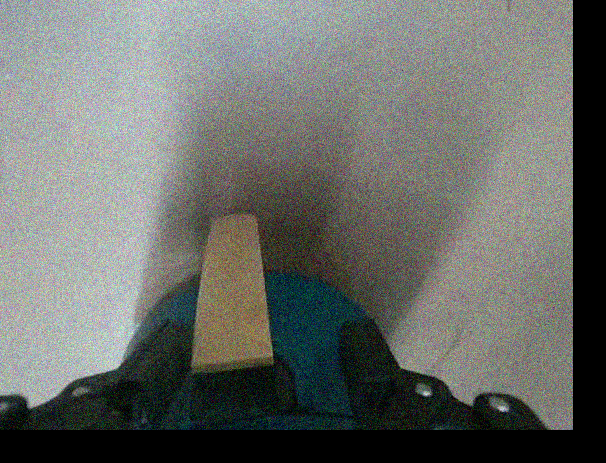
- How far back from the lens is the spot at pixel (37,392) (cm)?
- 31.6 cm
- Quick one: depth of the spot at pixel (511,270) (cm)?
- 32.1 cm
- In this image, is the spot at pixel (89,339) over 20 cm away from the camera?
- yes
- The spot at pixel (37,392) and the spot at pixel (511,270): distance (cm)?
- 45.4 cm
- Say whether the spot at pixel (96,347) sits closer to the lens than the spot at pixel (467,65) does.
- no
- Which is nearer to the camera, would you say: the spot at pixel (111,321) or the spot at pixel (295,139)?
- the spot at pixel (295,139)
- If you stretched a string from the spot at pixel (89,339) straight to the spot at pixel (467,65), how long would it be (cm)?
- 36.6 cm
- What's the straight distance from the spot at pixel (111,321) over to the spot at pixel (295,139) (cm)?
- 21.6 cm
